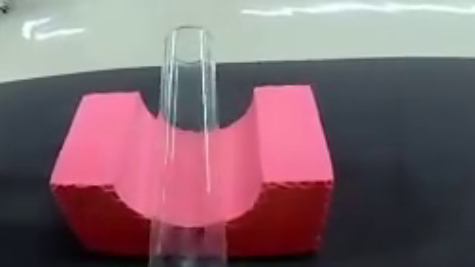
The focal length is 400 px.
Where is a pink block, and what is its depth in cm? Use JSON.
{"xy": [271, 169], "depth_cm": 10.7}
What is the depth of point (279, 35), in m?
1.998
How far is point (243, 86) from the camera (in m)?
0.201
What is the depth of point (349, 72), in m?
0.204
